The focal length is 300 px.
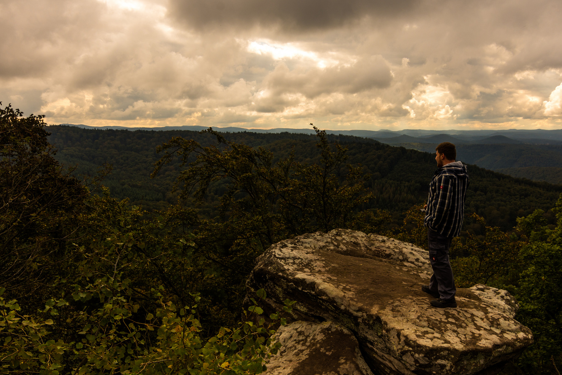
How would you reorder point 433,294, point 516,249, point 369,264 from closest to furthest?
point 433,294 < point 369,264 < point 516,249

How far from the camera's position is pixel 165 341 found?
4035 millimetres

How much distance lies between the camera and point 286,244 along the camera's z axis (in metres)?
9.87

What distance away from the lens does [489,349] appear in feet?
18.5

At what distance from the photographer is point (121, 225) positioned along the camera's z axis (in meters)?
8.79

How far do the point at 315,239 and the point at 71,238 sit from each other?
8.87 m

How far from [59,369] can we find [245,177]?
40.2 ft

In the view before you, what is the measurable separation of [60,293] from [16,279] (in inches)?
59.8

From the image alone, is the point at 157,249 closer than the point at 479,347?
No

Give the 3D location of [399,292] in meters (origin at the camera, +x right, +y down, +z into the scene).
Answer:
(2.95, 2.61, 7.24)

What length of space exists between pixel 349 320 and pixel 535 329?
16540mm

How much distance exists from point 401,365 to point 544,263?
1630 centimetres

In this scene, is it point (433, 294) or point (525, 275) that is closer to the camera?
point (433, 294)

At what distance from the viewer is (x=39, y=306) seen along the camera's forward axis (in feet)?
32.9

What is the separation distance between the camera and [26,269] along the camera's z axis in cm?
936

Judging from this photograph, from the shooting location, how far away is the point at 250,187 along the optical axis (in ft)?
54.1

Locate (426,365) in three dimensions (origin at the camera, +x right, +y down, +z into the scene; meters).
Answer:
(2.79, 3.40, 5.53)

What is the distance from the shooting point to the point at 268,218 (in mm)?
16367

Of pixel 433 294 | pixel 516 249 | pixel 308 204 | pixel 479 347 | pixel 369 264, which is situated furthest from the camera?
pixel 516 249

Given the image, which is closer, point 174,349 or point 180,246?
point 174,349

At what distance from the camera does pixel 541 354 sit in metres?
15.4

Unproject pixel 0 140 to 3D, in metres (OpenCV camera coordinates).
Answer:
(-7.99, -1.32, 9.42)

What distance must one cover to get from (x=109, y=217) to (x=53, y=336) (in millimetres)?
4991
